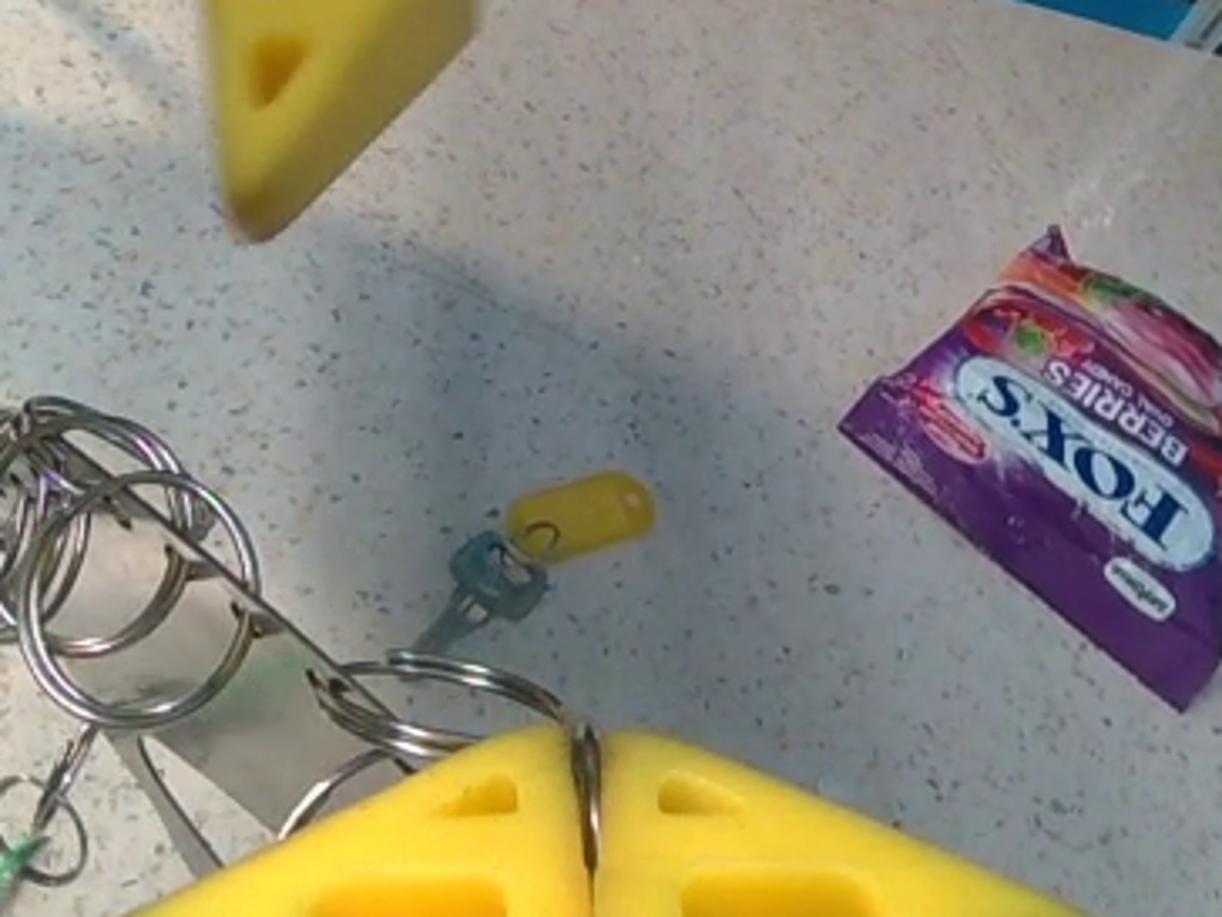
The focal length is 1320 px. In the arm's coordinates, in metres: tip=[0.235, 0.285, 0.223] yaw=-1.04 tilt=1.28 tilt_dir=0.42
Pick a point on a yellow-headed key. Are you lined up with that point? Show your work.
Yellow-headed key: at (579, 508)
Spot straight below the gripper: below the image
Offset right in the image ≈ 0.071 m
Offset up in the image ≈ 0.190 m
Image right, in the arm's axes = (cos(yaw), sin(yaw)) = (cos(-1.04), sin(-1.04)) = (0.506, -0.862)
Image up, in the arm's axes = (-sin(yaw), cos(yaw)) = (0.862, 0.506)
Move = offset right · image right + offset up · image up = 0.071 · (0.506, -0.862) + 0.190 · (0.862, 0.506) = (0.200, 0.035) m
New position = tip + move = (0.235, 0.285) + (0.200, 0.035) = (0.435, 0.320) m
Length of the move = √(0.200² + 0.035²) = 0.203 m
Lined up (within 0.02 m)? 0.203 ≥ 0.02, so no
